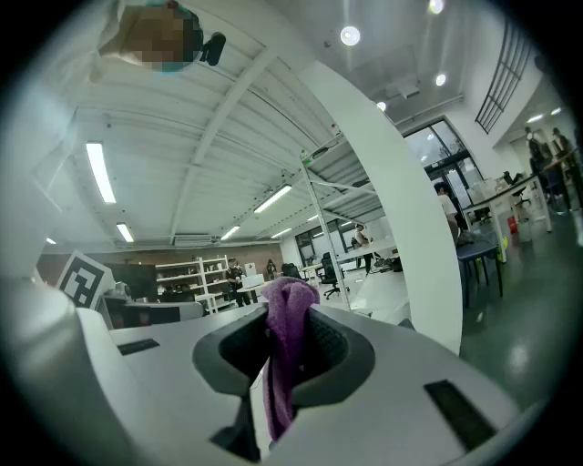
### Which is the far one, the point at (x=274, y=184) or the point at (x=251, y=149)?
the point at (x=274, y=184)

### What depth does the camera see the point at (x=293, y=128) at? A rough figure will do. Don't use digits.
six feet

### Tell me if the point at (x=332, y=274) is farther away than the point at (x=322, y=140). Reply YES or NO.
YES

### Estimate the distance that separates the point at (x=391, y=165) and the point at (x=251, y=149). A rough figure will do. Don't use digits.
seven feet

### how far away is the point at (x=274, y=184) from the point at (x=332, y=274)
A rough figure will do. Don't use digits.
eight feet

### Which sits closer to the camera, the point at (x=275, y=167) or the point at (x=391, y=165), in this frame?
the point at (x=391, y=165)

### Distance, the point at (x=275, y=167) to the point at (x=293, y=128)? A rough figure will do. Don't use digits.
three feet

